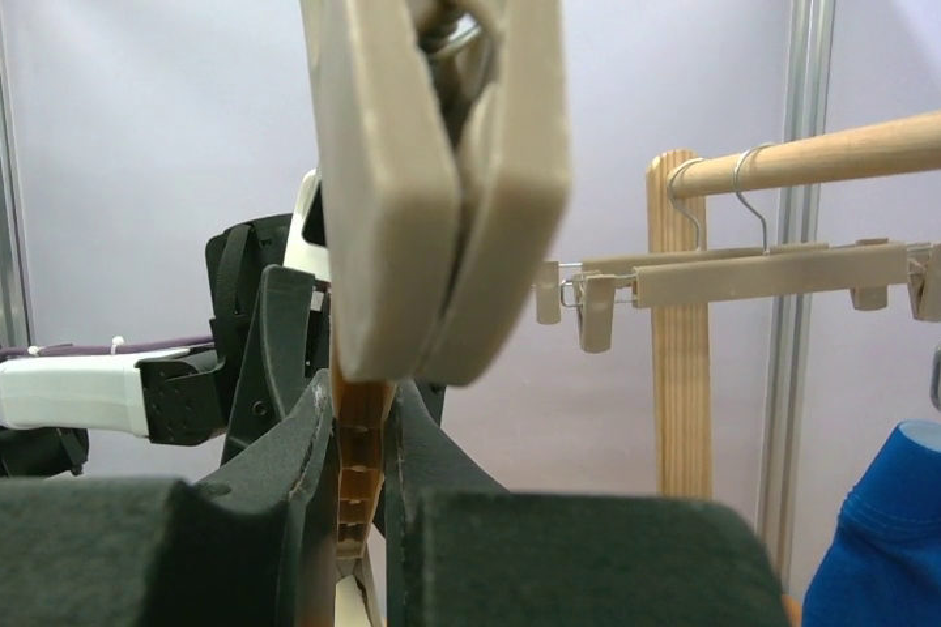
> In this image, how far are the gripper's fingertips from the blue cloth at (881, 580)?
About 149 mm.
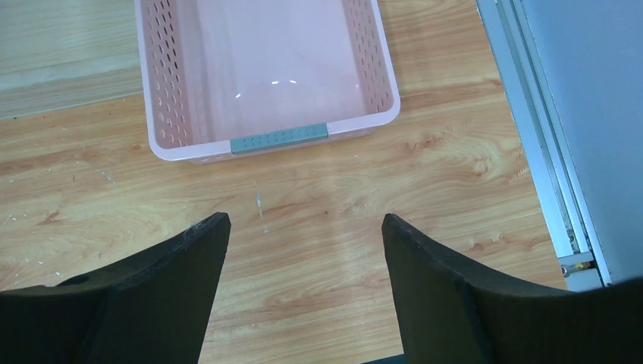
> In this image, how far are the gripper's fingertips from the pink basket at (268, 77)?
About 252 mm.
